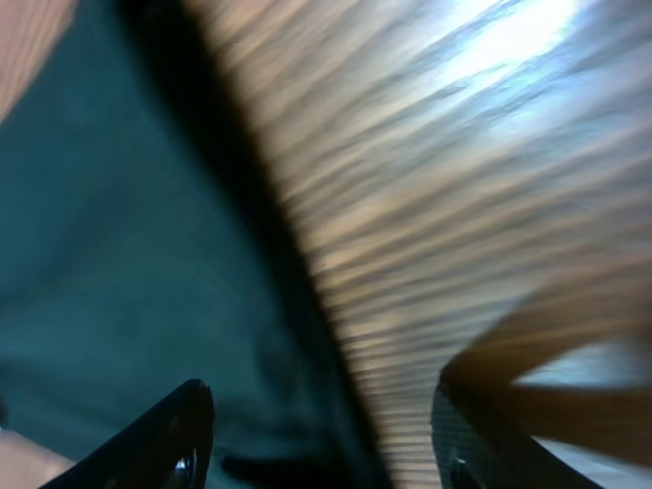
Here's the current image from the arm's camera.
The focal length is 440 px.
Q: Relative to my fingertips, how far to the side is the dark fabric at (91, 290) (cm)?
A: 8.4 cm left
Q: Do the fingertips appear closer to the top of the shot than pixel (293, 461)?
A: yes
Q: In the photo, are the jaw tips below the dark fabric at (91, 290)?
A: yes
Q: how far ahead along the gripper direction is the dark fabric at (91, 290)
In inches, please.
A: approximately 2.6 in
